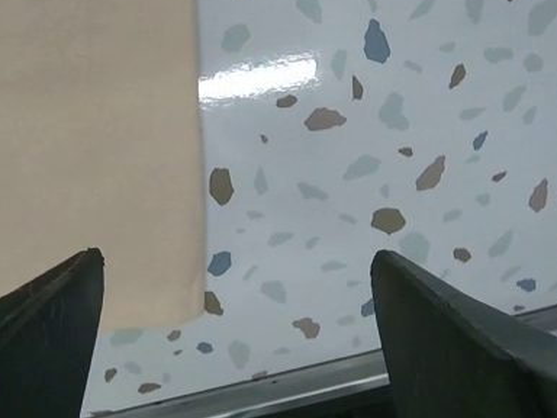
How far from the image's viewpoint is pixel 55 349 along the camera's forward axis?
109 mm

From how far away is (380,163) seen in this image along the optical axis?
306 mm

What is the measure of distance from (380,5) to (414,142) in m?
0.075

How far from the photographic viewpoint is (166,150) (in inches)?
10.65

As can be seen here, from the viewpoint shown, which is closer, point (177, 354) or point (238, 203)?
point (238, 203)

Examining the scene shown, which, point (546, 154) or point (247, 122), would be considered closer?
point (247, 122)

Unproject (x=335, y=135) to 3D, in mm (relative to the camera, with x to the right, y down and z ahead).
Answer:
(29, -37, 292)

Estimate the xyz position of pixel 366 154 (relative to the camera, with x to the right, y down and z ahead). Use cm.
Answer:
(4.5, -2.9, 30.2)

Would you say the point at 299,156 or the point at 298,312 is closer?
the point at 299,156

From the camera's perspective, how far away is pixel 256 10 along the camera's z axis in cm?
25.5

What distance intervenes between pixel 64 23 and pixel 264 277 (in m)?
0.167

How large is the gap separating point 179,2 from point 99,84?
0.166ft

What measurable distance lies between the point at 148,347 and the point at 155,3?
18.7 centimetres

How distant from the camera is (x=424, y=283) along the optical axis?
11.7 cm

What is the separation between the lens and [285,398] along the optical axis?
364mm

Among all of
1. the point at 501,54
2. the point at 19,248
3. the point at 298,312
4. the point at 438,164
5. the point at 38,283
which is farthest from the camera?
the point at 298,312

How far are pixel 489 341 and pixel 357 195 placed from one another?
22.6 cm

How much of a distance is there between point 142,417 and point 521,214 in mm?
257

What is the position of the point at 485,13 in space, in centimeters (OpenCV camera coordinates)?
(10.1, -9.6, 28.4)

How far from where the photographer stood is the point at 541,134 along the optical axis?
32.4 cm

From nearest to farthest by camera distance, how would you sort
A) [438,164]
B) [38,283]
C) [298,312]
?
[38,283] → [438,164] → [298,312]

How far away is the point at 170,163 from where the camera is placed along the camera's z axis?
0.898 feet

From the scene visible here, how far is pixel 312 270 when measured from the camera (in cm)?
32.6
